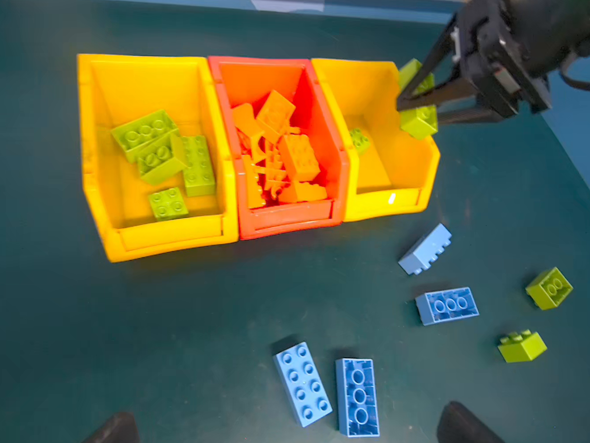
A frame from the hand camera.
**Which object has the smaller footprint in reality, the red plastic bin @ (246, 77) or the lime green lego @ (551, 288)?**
the lime green lego

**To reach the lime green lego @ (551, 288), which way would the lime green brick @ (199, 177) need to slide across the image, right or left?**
right

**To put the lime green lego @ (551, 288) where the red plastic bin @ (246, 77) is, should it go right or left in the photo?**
left

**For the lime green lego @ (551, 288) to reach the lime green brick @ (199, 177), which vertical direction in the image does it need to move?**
up

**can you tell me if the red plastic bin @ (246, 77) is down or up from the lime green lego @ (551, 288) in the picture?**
up

